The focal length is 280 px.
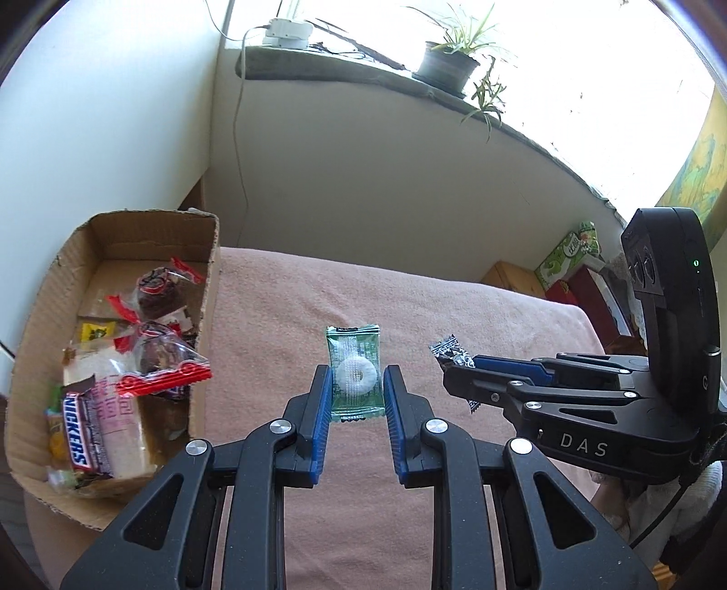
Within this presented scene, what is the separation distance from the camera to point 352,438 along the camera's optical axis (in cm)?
19.5

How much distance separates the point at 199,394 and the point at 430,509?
0.189 metres

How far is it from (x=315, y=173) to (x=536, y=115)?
30.83 inches

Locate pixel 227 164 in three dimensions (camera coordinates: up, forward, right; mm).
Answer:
(335, 584, -325)

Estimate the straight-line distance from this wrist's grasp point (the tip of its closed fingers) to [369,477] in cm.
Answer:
10.7

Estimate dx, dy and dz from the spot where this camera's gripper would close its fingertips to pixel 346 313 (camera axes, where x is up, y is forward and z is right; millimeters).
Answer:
(22, 137, -12)

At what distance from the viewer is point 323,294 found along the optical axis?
0.274m

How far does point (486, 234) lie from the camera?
81.3cm

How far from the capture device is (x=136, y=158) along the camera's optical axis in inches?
10.96

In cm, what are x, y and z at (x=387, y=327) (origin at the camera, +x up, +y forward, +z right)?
(-2.7, 27.2, 2.8)

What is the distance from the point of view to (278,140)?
551 millimetres

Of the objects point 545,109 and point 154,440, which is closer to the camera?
point 154,440

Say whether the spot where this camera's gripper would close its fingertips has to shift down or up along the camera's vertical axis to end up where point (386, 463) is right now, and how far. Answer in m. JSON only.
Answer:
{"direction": "down", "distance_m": 0.090}

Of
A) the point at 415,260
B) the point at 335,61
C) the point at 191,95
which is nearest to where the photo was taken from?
the point at 191,95

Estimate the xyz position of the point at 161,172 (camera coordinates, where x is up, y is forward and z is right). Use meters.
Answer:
(0.226, 0.369, -0.351)

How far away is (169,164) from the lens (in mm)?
390

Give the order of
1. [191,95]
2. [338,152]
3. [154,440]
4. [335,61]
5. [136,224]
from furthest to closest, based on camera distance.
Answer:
[338,152], [335,61], [191,95], [136,224], [154,440]

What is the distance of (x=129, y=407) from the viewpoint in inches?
4.88

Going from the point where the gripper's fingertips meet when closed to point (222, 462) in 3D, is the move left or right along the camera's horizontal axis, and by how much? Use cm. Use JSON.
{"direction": "left", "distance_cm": 3.8}

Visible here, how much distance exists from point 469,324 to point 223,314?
26.2 centimetres

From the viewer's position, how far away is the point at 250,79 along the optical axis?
0.425 m

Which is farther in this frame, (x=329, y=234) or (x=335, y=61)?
(x=329, y=234)

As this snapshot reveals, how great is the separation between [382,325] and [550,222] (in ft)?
2.798

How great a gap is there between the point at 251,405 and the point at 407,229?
0.699 meters

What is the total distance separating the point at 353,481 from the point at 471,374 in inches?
4.71

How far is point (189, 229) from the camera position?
0.225 m

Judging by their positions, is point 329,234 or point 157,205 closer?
point 157,205
